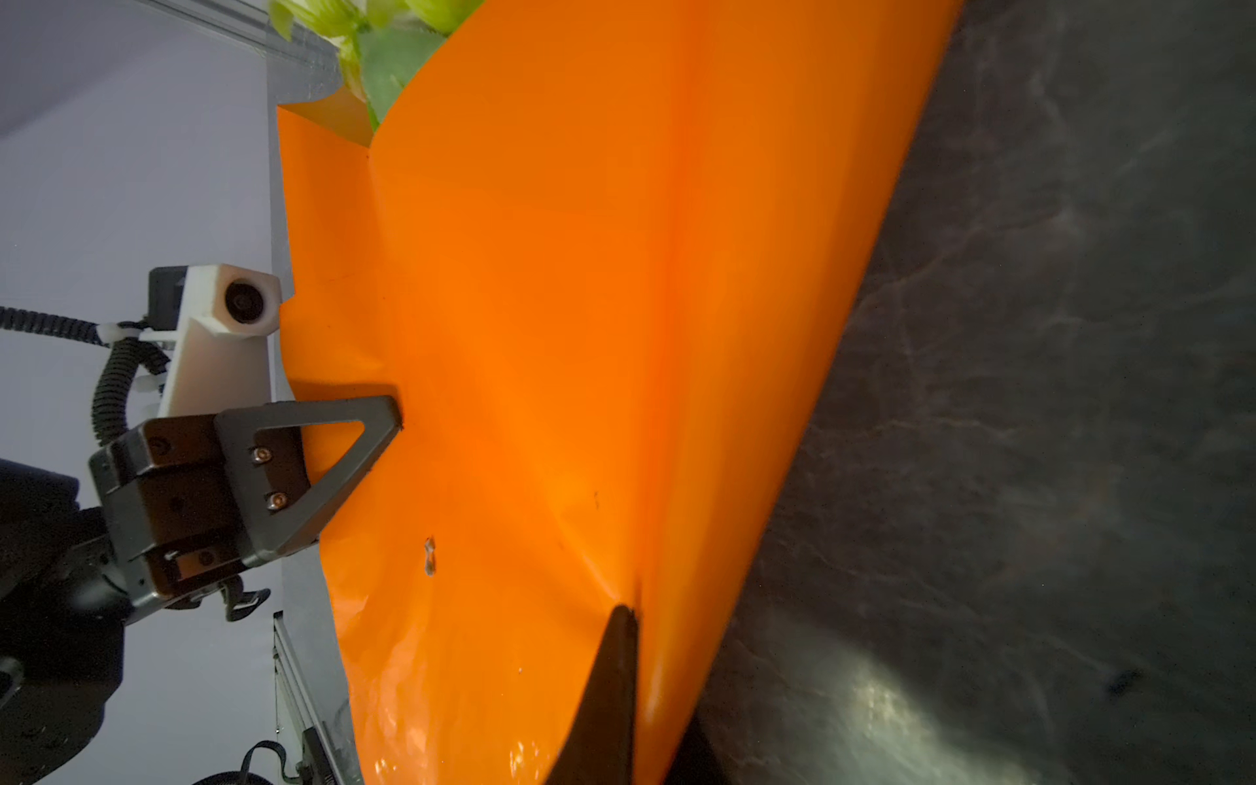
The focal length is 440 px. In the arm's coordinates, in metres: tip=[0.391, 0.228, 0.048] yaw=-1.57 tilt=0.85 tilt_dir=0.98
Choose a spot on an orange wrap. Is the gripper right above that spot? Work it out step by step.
Orange wrap: at (586, 246)
Spot straight below the gripper: (716, 575)
Error right in the picture ≈ -0.013 m
Error up in the picture ≈ 0.078 m
Picture right, in the arm's axes = (cos(yaw), sin(yaw)) = (cos(-1.57), sin(-1.57)) = (0.001, -1.000)
Picture up, in the arm's axes = (-sin(yaw), cos(yaw)) = (1.000, 0.001)
Move = error right × picture right + error up × picture up = -0.013 × (0.001, -1.000) + 0.078 × (1.000, 0.001) = (0.078, 0.013) m
New position = tip + move = (0.391, 0.228) + (0.078, 0.013) = (0.469, 0.241) m
Length of the move = √(0.078² + 0.013²) = 0.079 m
Lined up (within 0.02 m)? 0.079 ≥ 0.02, so no
